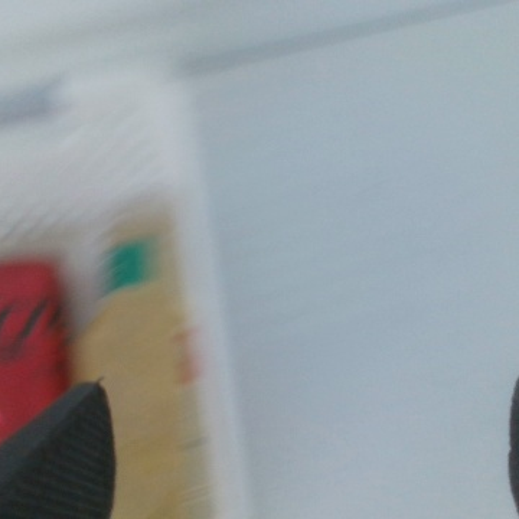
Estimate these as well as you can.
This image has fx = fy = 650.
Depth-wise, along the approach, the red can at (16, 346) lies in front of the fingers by 22.2 cm.
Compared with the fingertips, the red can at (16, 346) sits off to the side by 15.4 cm to the left.
